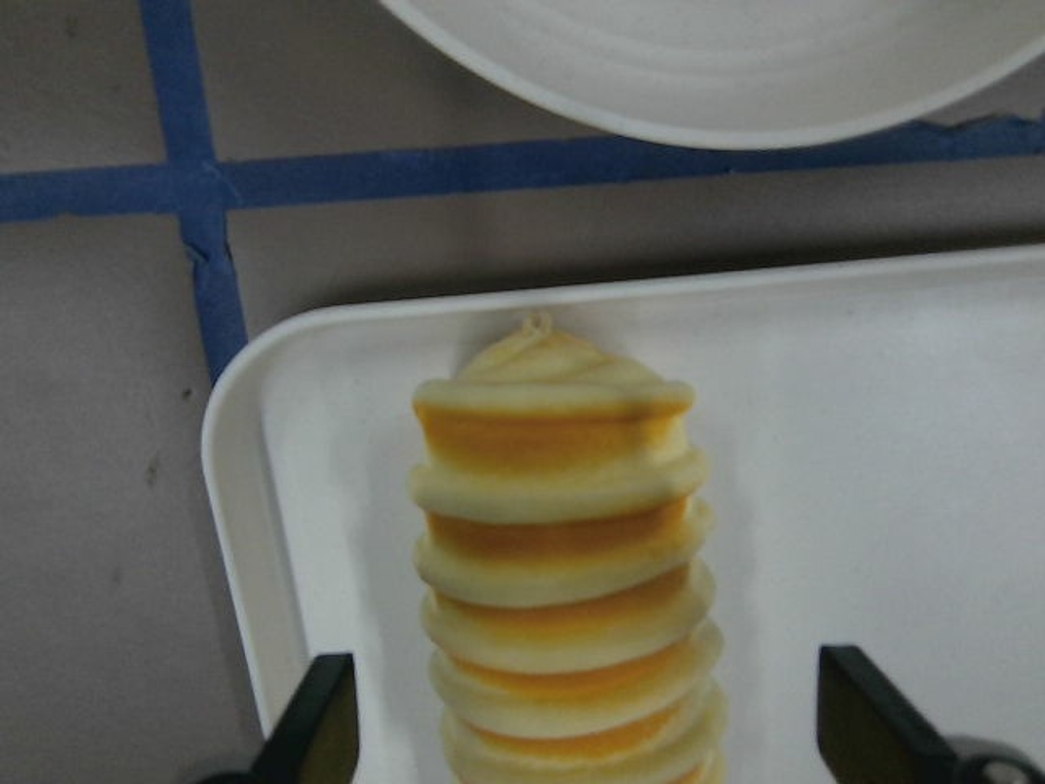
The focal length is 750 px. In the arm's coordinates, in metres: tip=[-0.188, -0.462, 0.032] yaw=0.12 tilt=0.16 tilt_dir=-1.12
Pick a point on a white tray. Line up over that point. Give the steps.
White tray: at (869, 420)
Going straight down, the gripper lands at: (583, 670)
Gap right in the picture ~ 0.075 m
Gap up in the picture ~ 0.042 m
Picture right, in the arm's axes = (cos(yaw), sin(yaw)) = (cos(0.12), sin(0.12)) = (0.993, 0.120)
Picture up, in the arm's axes = (-sin(yaw), cos(yaw)) = (-0.120, 0.993)
Move = gap right * picture right + gap up * picture up = 0.075 * (0.993, 0.120) + 0.042 * (-0.120, 0.993) = (0.069, 0.051) m
Target = tip + move = (-0.188, -0.462) + (0.069, 0.051) = (-0.119, -0.411) m
Distance to move = sqrt(0.069**2 + 0.051**2) = 0.086 m
Lined up before moving (within 0.02 m)? 0.086 >= 0.02, so no
